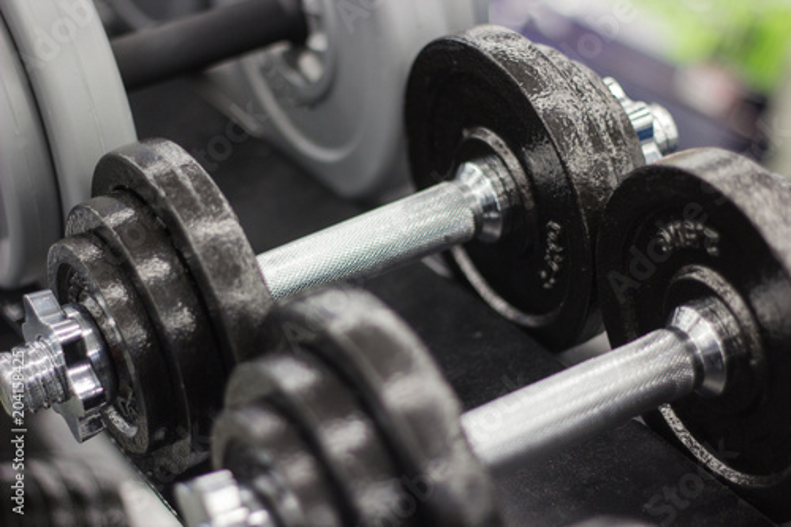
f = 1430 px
Operator: distance from camera to the black weight plate near x=546, y=170?
[1] 26.1 in
[2] 16.0 in
Robot: 1
Operator: Tell me how far into the scene the knurled grip near x=582, y=401 sits, measured from the camera.
[1] 12.9 in
[2] 22.7 in
Robot: 2
Operator: Find out if point x=613, y=293 is farther than 16 in from the camera
[1] Yes
[2] No
Robot: 1
Operator: Along the viewing direction, how far away is point x=108, y=140?
[1] 124.7 in
[2] 58.1 in
[3] 27.0 in
[4] 12.6 in
Robot: 3
Operator: Estimate depth: point x=176, y=236.
[1] 45.4 in
[2] 11.7 in
[3] 23.0 in
[4] 89.4 in
Robot: 3
Operator: Tell me if point x=236, y=295 is beyond 50 in from the camera.
[1] Yes
[2] No
Robot: 2
